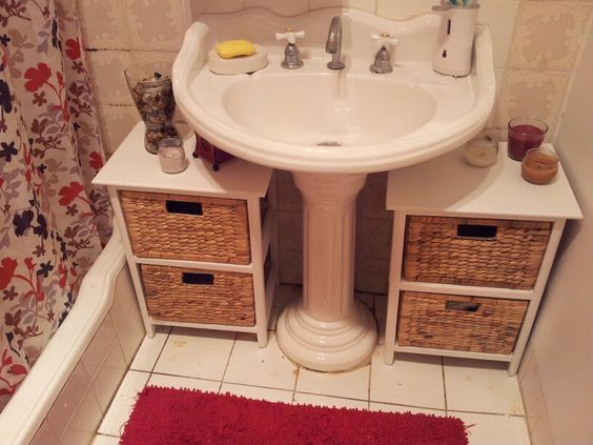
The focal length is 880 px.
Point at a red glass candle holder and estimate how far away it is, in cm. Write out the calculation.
Pixel: (525, 136)
Endpoints: (509, 157), (538, 119)
Size in the image = √((538 − 509)² + (157 − 119)²) = 48 px
True size ≈ 10.0 cm
Depth = focal length × true size / size in the image = 880 × 10.0 / 48 = 183.3 cm
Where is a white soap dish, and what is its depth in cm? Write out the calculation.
Pixel: (238, 62)
Endpoints: (208, 65), (267, 59)
Size in the image = √((267 − 208)² + (65 − 59)²) = 59 px
True size ≈ 12.0 cm
Depth = focal length × true size / size in the image = 880 × 12.0 / 59 = 179.0 cm
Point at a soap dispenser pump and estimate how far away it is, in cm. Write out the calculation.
Pixel: (455, 39)
Endpoints: (450, 75), (458, 6)
Size in the image = √((458 − 450)² + (75 − 6)²) = 69 px
True size ≈ 13.6 cm
Depth = focal length × true size / size in the image = 880 × 13.6 / 69 = 173.4 cm
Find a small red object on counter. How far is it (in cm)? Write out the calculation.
Pixel: (209, 153)
Endpoints: (196, 143), (227, 160)
Size in the image = √((227 − 196)² + (160 − 143)²) = 35 px
True size ≈ 7.4 cm
Depth = focal length × true size / size in the image = 880 × 7.4 / 35 = 186.1 cm
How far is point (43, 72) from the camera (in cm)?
176.9
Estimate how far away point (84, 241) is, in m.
2.004
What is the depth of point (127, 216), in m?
1.871
